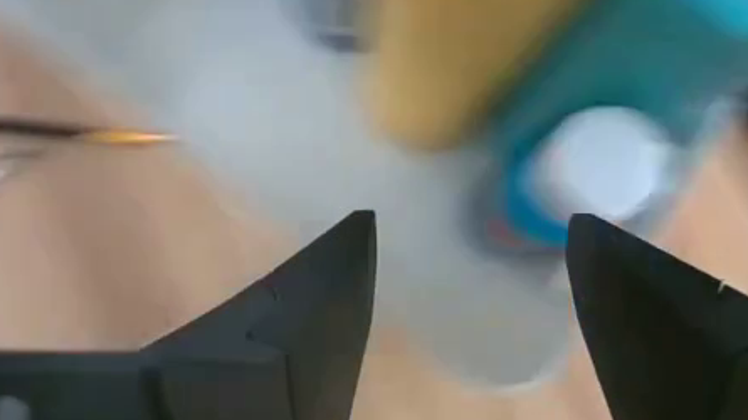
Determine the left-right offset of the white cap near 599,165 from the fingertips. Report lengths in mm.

Right 30mm

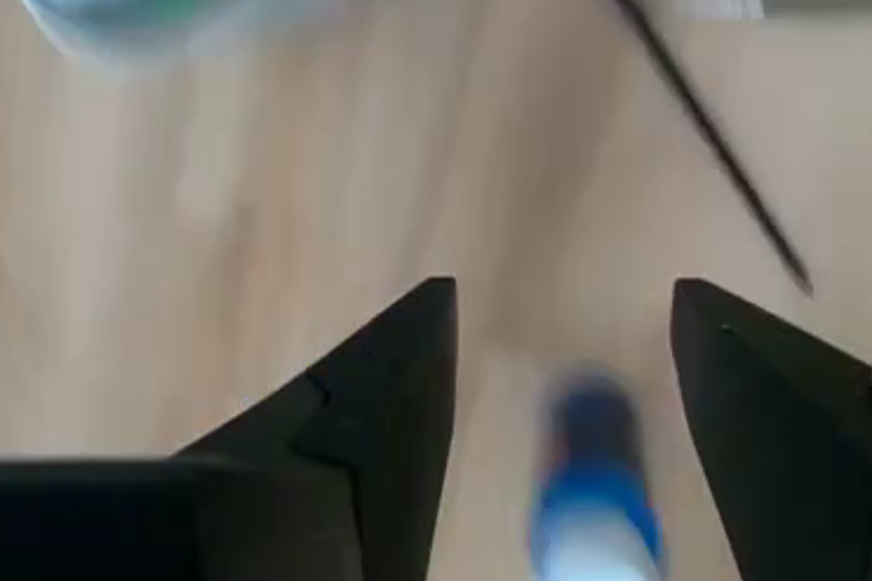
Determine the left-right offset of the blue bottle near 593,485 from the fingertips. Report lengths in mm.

Right 14mm

